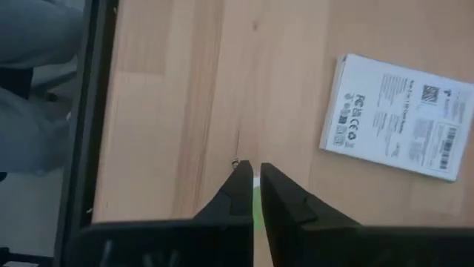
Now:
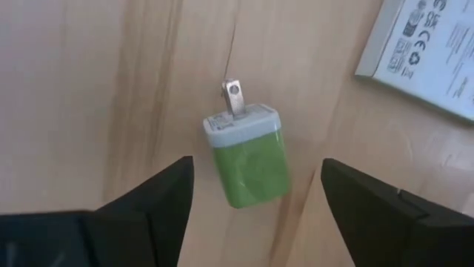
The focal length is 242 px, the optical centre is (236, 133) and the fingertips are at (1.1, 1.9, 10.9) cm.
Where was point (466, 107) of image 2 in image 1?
[405, 162]
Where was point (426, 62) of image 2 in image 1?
[361, 137]
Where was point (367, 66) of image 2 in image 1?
[323, 143]
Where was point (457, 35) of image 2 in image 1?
[379, 119]
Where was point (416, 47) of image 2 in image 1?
[351, 129]
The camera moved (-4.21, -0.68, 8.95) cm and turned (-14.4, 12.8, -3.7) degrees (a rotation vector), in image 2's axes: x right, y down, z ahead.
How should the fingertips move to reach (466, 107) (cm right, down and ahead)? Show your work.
Same point in image 1: (405, 162)
Lens distortion: small
Corrected for the turn = (405, 162) rotated by (14.4, -12.8, 3.7) degrees = (334, 109)
Shift in x = 334 - 466 = -132 px
Pixels from centre = 334 - 236 = 98 px
Depth = (focal length * move right - pixels from centre * move ahead) / shift = (242 * (-4.21) - 98 * 8.95) / (-132) = (-1018.82 - 877.1) / (-132) = -1895.92 / (-132) = 14.4 cm
Right of the camera ≈ 13.9 cm
Down from the camera ≈ -1.6 cm
Offset = (right, down, depth) - fingertips = (13.9, -1.6, 14.4) - (1.1, 1.9, 10.9) = (12.8, -3.5, 3.5) cm
Between the fingers? no
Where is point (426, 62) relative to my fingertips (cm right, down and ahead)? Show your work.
Same point in image 1: (361, 137)
Lens distortion: small
Corrected for the turn = (361, 137) rotated by (14.4, -12.8, 3.7) degrees = (302, 83)
Shift in x = 302 - 426 = -124 px
Pixels from centre = 302 - 236 = 66 px
Depth = (focal length * move right - pixels from centre * move ahead) / shift = (242 * (-4.21) - 66 * 8.95) / (-124) = (-1018.82 - 590.7) / (-124) = -1609.52 / (-124) = 13.0 cm
Right of the camera ≈ 10.4 cm
Down from the camera ≈ -3.8 cm
Offset = (right, down, depth) - fingertips = (10.4, -3.8, 13.0) - (1.1, 1.9, 10.9) = (9.3, -5.7, 2.1) cm
Between the fingers? no
